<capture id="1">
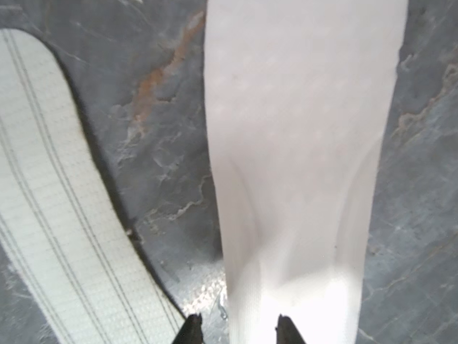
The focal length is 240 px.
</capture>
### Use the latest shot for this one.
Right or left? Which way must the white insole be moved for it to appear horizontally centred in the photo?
Left.

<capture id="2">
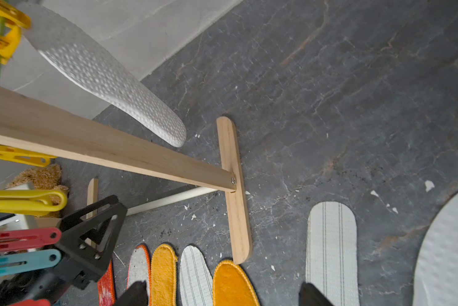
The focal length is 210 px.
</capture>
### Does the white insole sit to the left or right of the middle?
Left.

